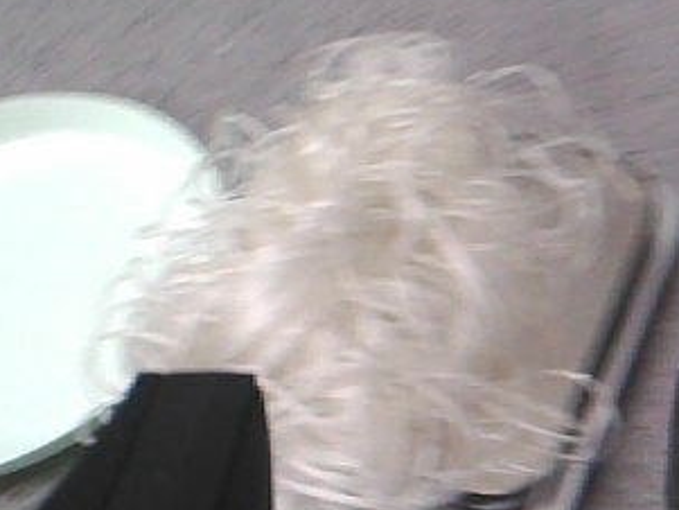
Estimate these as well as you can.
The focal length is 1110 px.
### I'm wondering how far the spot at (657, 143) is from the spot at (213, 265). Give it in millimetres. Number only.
209

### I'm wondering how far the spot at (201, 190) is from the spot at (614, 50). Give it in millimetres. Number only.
197

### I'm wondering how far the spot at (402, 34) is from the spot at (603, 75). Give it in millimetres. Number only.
98

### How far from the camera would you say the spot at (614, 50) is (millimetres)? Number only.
494

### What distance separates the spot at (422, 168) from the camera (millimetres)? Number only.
339

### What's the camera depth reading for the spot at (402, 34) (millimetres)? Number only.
520

